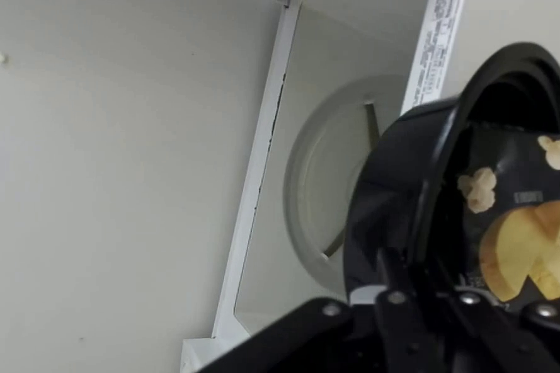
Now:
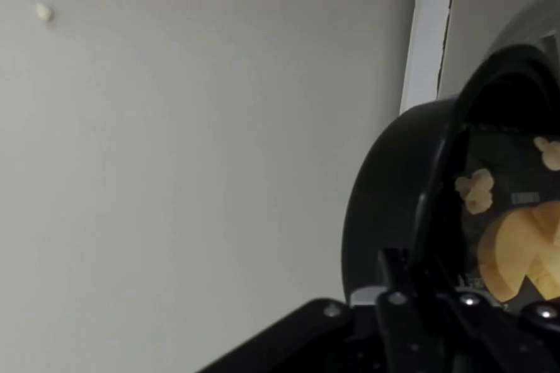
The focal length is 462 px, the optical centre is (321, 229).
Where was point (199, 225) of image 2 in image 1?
[91, 199]
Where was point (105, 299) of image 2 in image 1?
[16, 241]
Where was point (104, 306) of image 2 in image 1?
[15, 245]
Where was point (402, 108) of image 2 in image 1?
[254, 135]
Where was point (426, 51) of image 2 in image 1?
[269, 99]
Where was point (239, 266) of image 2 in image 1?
[119, 231]
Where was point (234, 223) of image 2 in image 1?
[118, 201]
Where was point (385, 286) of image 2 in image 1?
on the gripper
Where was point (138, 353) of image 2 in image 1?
[37, 282]
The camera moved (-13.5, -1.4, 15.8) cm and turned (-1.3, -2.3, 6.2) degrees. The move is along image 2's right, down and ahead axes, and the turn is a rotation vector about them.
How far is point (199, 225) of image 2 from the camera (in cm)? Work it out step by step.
Same point in image 1: (91, 199)
Lens distortion: small
With the camera's turn undone = (91, 199) rotated by (1.3, 2.3, -6.2) degrees = (111, 213)
Shift in x = 111 - 199 = -88 px
Pixels from centre = 111 - 321 = -210 px
Depth = (focal length * move right - pixels from centre * move ahead) / shift = (462 * (-13.5) - (-210) * 15.8) / (-88) = (-6237 - (-3318)) / (-88) = -2919 / (-88) = 33.2 cm
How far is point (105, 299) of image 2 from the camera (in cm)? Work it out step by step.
Same point in image 1: (16, 241)
Lens distortion: small
With the camera's turn undone = (16, 241) rotated by (1.3, 2.3, -6.2) degrees = (45, 261)
Shift in x = 45 - 105 = -60 px
Pixels from centre = 45 - 321 = -276 px
Depth = (focal length * move right - pixels from centre * move ahead) / shift = (462 * (-13.5) - (-276) * 15.8) / (-60) = (-6237 - (-4360.8)) / (-60) = -1876.2 / (-60) = 31.3 cm
